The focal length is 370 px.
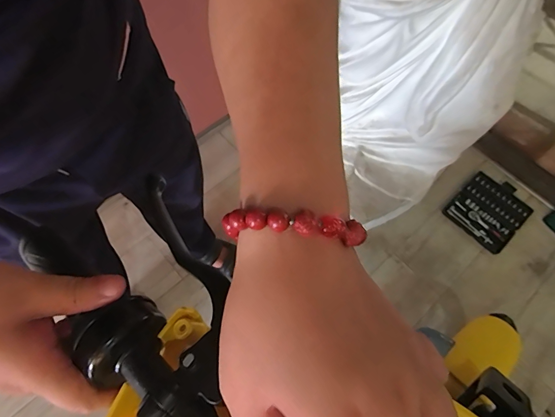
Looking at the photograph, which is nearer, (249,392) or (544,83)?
(249,392)

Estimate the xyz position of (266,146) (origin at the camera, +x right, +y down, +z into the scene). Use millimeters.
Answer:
(-5, -29, 173)

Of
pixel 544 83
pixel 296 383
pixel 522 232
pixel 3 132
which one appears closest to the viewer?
pixel 296 383

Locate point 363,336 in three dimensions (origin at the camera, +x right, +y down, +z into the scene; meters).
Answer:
(0.036, 0.053, 0.152)

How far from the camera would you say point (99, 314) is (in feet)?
0.767

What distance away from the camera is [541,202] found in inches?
50.89

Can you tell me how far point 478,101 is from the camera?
0.762m

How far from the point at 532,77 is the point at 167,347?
181.8cm

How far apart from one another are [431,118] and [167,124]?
609mm

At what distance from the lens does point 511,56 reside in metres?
0.699

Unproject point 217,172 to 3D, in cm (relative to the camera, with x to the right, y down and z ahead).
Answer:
(-22.4, -13.5, 135.4)

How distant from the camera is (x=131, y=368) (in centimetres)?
21.4

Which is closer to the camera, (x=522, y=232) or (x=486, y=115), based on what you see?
(x=486, y=115)

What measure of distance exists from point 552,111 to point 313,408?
1.602 metres

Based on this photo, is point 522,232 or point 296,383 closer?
point 296,383

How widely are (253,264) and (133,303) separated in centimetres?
12.0

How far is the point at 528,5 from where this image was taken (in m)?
0.658

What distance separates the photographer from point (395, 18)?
2.131ft

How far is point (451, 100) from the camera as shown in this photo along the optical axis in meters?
0.792

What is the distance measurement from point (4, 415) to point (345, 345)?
1.293 m

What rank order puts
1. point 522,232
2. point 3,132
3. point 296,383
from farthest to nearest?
point 522,232
point 3,132
point 296,383

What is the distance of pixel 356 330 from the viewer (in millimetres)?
152

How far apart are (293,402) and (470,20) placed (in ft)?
2.519
